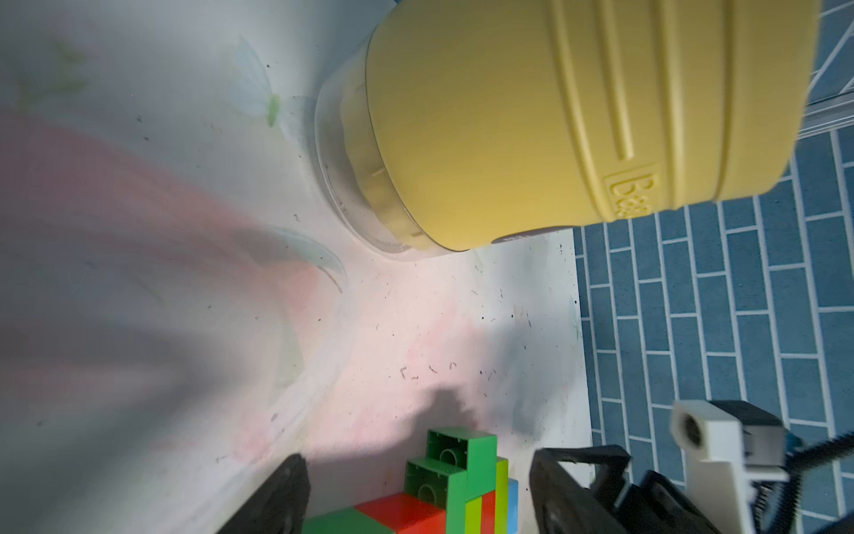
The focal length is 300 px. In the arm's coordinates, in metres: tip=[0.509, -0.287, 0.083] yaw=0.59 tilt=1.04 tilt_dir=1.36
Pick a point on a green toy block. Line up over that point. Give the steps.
Green toy block: at (455, 485)
Going straight down, the gripper lands at: (305, 422)
Offset right in the image ≈ 0.076 m
Offset up in the image ≈ -0.040 m
Image right, in the arm's axes = (cos(yaw), sin(yaw)) = (cos(0.59), sin(0.59)) = (0.831, 0.556)
Image up, in the arm's axes = (-sin(yaw), cos(yaw)) = (-0.556, 0.831)
Move = offset right × image right + offset up × image up = 0.076 × (0.831, 0.556) + (-0.040) × (-0.556, 0.831) = (0.085, 0.009) m
Goal = tip + move = (0.509, -0.287) + (0.085, 0.009) = (0.594, -0.278) m
Length of the move = √(0.085² + 0.009²) = 0.085 m
Lined up before moving (within 0.02 m)? 0.085 ≥ 0.02, so no
